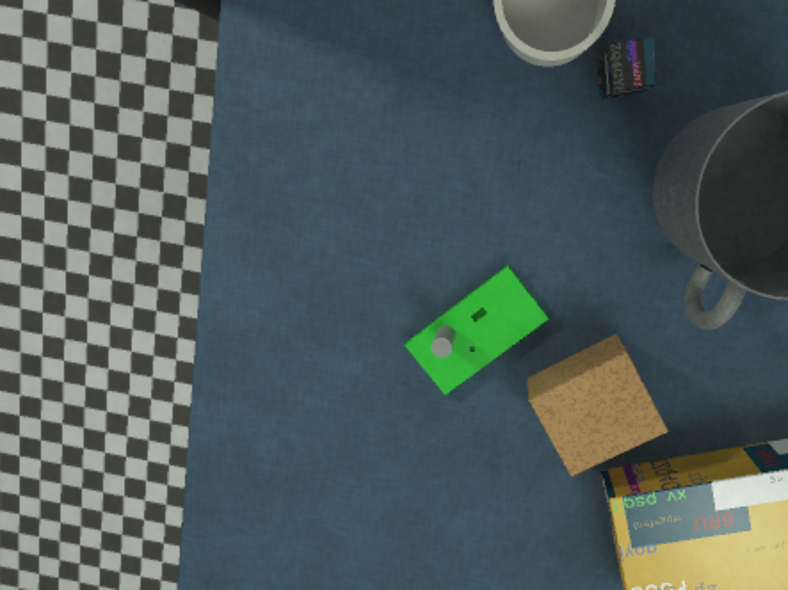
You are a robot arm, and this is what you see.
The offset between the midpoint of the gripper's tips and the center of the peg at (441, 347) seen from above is 5.3 cm.
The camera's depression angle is 76 deg.
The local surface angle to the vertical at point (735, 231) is 90 deg.
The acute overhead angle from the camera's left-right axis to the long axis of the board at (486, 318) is 39 deg.
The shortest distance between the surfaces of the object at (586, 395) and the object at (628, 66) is 15.0 cm.
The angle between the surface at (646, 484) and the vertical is 2 deg.
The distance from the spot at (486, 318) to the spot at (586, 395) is 8.4 cm.
